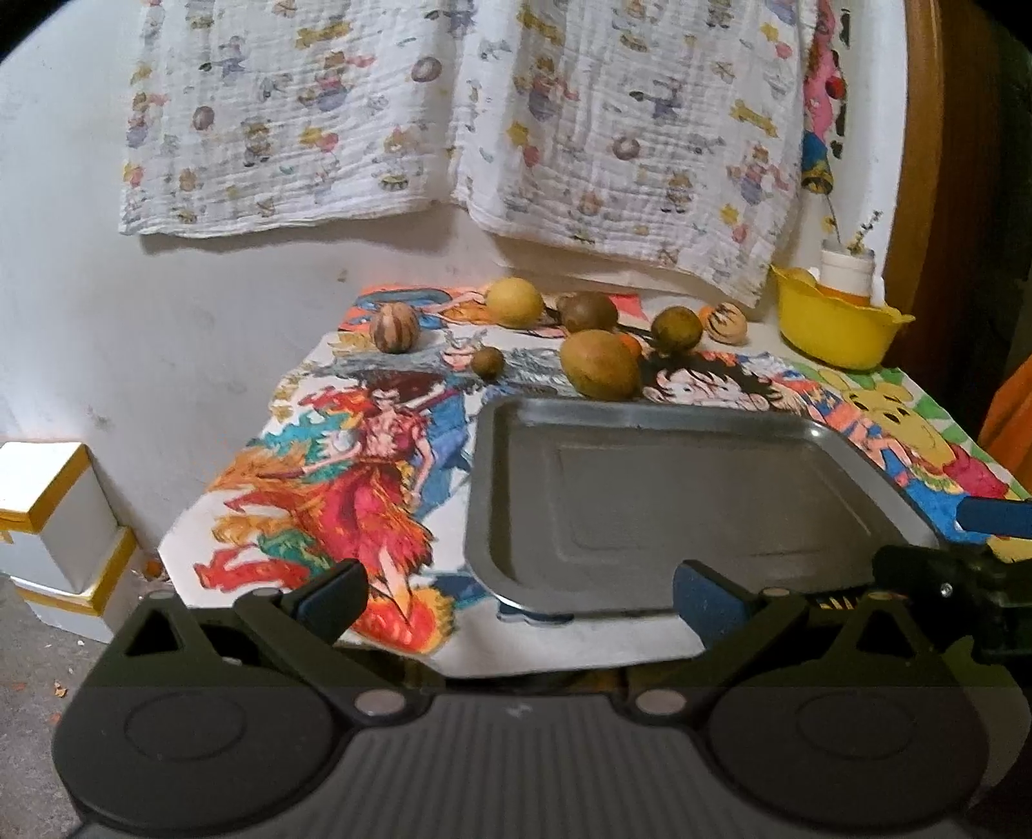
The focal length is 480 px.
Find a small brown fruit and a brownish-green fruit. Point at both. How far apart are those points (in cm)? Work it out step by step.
Small brown fruit: pixel (395, 321), depth ≈ 41.6 cm
Brownish-green fruit: pixel (596, 362), depth ≈ 36.4 cm
Gap in the image plane ≈ 18.0 cm
Depth gap = 41.6 − 36.4 = 5.2 cm
Total distance = √(gap in the image plane² + depth gap²) = √(18.0² + 5.2²) = 18.7 cm
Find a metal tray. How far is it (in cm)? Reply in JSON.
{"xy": [589, 499], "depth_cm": 27.2}
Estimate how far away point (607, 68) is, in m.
0.44
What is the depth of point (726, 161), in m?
0.50
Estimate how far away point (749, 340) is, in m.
0.59
